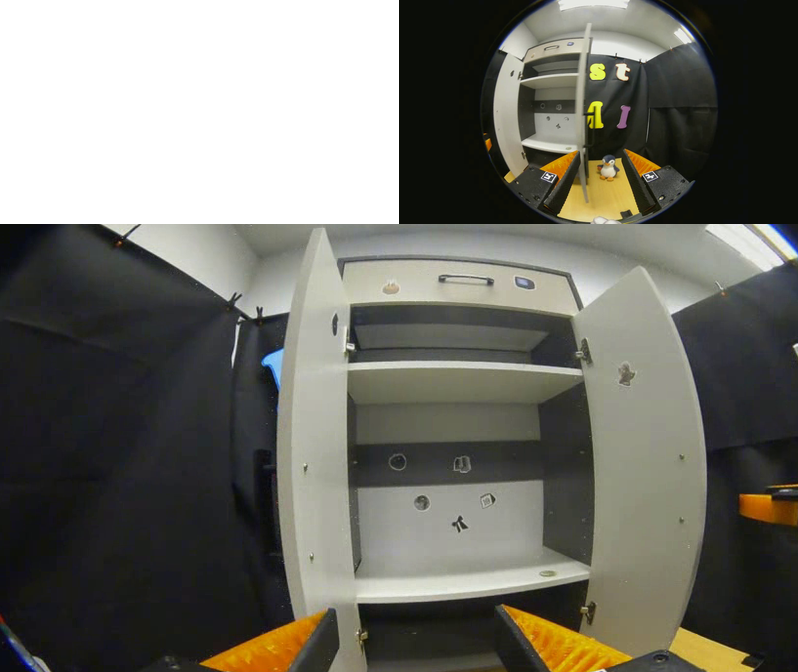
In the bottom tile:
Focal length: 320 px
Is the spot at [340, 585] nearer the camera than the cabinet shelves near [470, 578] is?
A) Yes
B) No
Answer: A)
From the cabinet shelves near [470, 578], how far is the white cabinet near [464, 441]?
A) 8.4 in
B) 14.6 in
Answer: B)
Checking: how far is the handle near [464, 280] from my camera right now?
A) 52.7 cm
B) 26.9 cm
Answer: A)
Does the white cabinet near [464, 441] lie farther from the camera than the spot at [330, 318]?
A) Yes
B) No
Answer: A)
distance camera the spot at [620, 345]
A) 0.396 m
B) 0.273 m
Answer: A)
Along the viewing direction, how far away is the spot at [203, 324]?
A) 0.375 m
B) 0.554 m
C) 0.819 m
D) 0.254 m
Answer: C)
